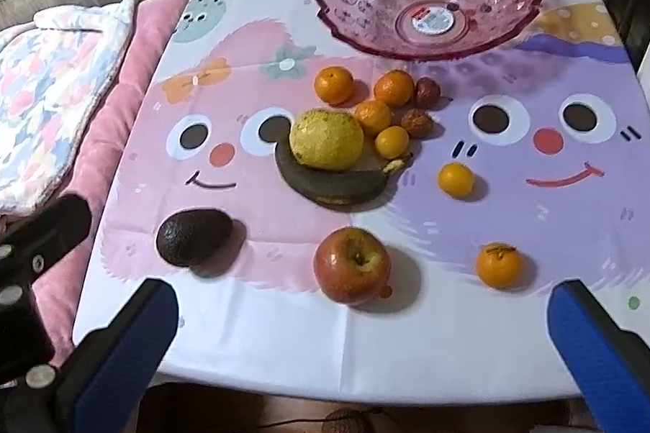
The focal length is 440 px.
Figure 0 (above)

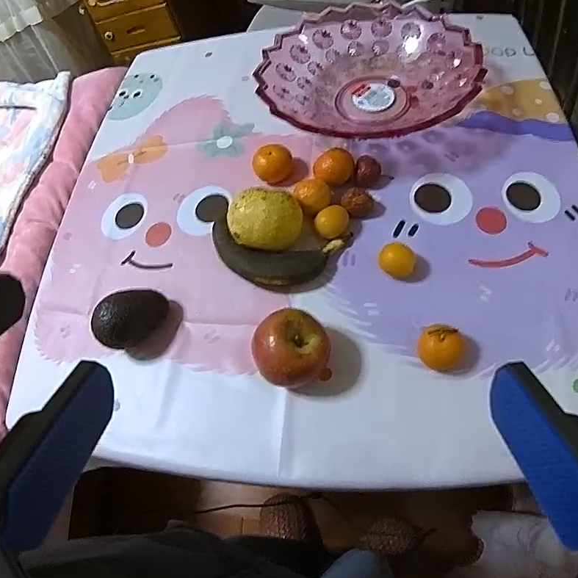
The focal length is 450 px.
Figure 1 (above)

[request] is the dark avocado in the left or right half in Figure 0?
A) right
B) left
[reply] B) left
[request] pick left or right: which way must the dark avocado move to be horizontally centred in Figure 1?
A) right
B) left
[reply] A) right
